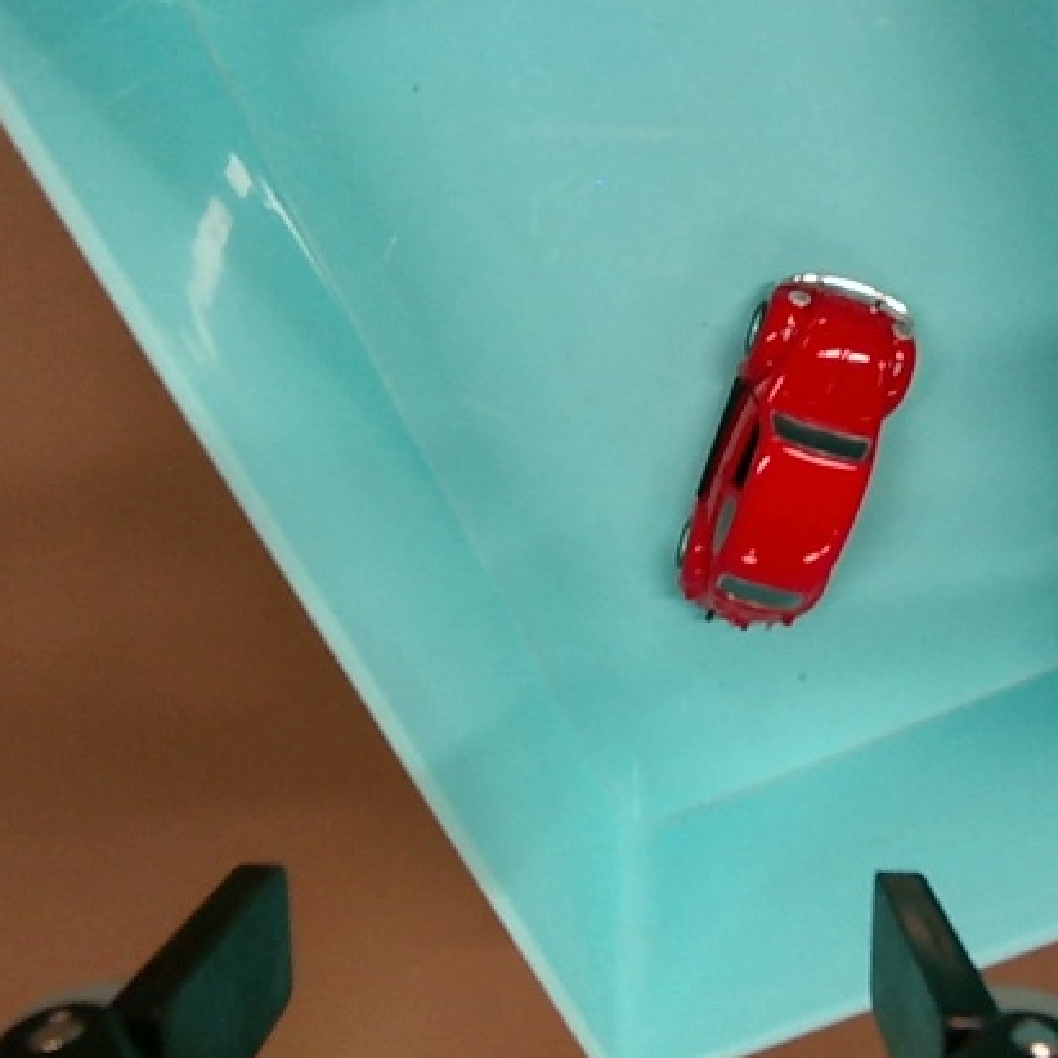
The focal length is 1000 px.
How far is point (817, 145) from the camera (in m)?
0.282
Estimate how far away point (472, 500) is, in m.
0.314
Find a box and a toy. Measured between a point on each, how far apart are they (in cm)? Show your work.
Box: at (469, 220), depth ≈ 28.4 cm
Toy: at (794, 451), depth ≈ 27.7 cm
Gap in the image plane ≈ 11.3 cm
Depth gap = 28.4 − 27.7 = 0.7 cm
Distance = √(gap in the image plane² + depth gap²) = √(11.3² + 0.7²) = 11.3 cm
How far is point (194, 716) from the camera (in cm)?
33.7
